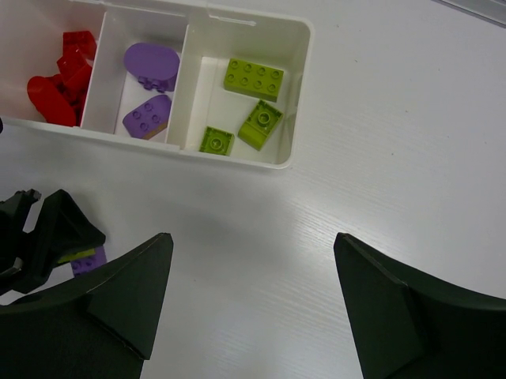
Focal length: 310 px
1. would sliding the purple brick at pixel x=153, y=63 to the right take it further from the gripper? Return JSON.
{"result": false}
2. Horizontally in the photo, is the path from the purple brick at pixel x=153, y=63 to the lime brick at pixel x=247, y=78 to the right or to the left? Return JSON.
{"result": "right"}
